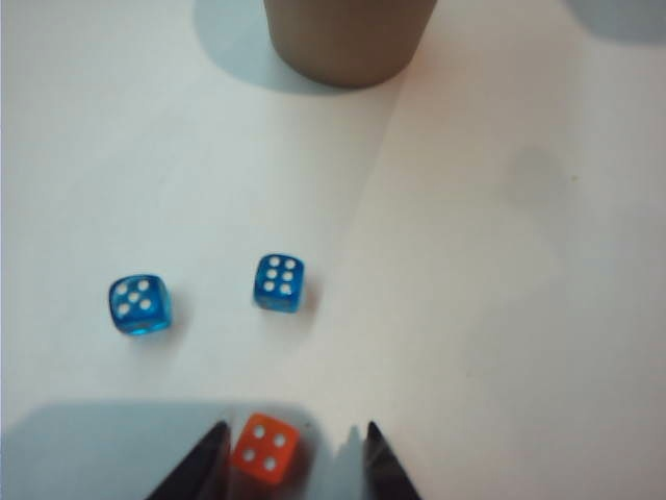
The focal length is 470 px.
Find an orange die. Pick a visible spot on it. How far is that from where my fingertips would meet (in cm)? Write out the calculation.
Where the fingertips would meet: pixel (295, 440), depth ≈ 9.5 cm
Orange die: pixel (266, 449), depth ≈ 10.2 cm
Ahead = object depth - fingertip depth = 10.2 - 9.5 = 0.7 cm
Right of the fingertips ≈ -0.7 cm
Down from the fingertips ≈ 0.5 cm
Straight-line distance = √(ahead² + right² + down²) = √(0.7² + (-0.7)² + 0.5²) = 1.1 cm
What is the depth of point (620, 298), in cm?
13.8
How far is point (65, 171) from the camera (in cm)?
13.7
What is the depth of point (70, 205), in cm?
13.3
